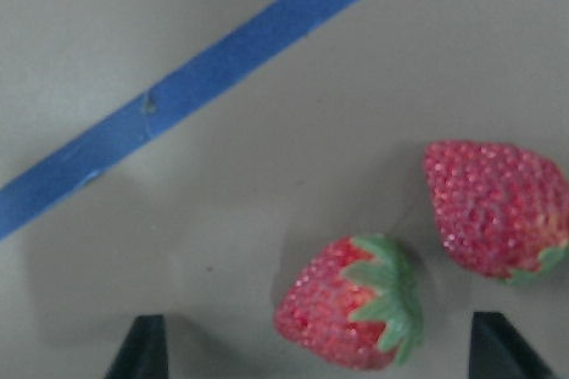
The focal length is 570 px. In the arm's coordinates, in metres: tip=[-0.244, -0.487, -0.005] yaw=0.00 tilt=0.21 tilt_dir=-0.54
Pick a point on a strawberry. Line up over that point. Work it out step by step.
Strawberry: at (350, 310)
Going straight down, the gripper lands at: (318, 331)
Error right in the picture ≈ 0.000 m
Error up in the picture ≈ 0.023 m
Picture right, in the arm's axes = (cos(yaw), sin(yaw)) = (cos(0.00), sin(0.00)) = (1.000, 0.000)
Picture up, in the arm's axes = (-sin(yaw), cos(yaw)) = (0.000, 1.000)
Move = error right · picture right + error up · picture up = 0.000 · (1.000, 0.000) + 0.023 · (0.000, 1.000) = (0.000, 0.023) m
Target = tip + move = (-0.244, -0.487) + (0.000, 0.023) = (-0.244, -0.464) m
Distance to move = √(0.000² + 0.023²) = 0.023 m
Already lined up (within 0.02 m)? 0.023 ≥ 0.02, so no
